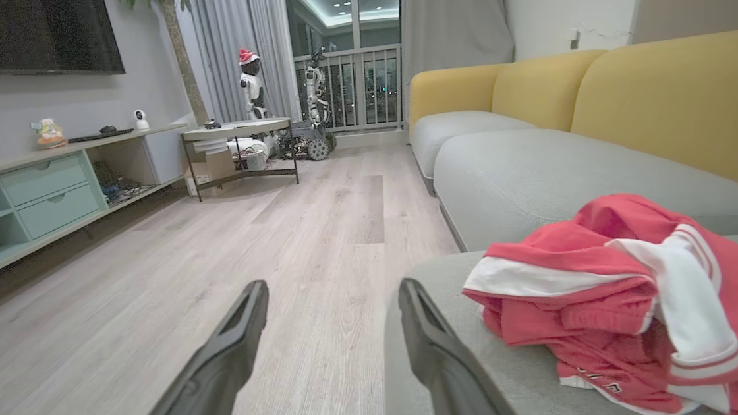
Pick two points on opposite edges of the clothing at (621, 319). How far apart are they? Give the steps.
Actual size ≈ 16.4 cm
Edge pixels: (596, 389), (663, 209)
Size in pixels = √((663 - 596)² + (389 - 209)²) = 192 px
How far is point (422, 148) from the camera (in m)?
2.00
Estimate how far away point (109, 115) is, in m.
2.19
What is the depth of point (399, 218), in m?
1.62
